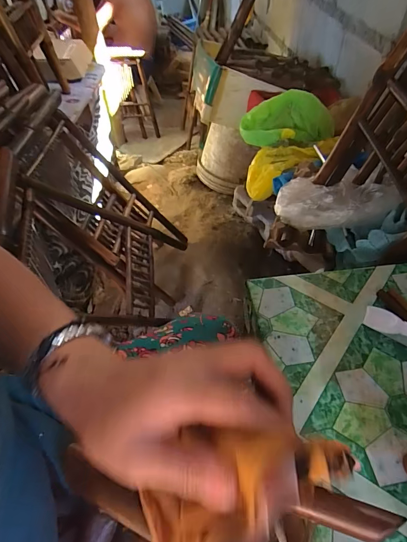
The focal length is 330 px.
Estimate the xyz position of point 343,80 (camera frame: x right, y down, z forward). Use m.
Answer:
(0.429, -0.586, 0.960)

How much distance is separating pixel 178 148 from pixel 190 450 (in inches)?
74.78

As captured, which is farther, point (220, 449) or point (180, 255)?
point (180, 255)

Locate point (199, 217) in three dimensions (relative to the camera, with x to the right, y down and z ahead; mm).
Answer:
(-11, -214, 1301)

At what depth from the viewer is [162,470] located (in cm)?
18.8

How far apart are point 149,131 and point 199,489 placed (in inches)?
86.49

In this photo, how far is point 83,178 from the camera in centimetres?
118.7

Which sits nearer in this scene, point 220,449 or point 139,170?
point 220,449

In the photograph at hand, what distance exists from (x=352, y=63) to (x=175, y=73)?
65.42 inches

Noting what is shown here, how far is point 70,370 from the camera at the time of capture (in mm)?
243

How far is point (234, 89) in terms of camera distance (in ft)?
3.474

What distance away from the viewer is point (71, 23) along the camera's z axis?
185.0 cm

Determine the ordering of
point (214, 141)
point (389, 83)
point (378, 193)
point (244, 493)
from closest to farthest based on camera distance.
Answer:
point (244, 493) → point (389, 83) → point (378, 193) → point (214, 141)

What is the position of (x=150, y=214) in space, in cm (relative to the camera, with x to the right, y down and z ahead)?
(-15.7, -17.7, 103.6)

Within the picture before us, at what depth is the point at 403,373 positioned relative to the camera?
1.205 ft

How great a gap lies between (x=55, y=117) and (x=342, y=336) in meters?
0.823

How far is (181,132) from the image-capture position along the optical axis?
2.030 metres

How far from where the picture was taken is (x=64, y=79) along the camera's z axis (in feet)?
3.883

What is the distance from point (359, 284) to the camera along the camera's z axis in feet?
1.465

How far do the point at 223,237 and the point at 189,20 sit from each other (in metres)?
1.965

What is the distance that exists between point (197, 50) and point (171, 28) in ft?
3.911

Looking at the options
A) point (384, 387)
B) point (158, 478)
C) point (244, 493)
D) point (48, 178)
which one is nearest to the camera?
point (244, 493)

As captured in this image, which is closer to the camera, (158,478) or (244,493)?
(244,493)
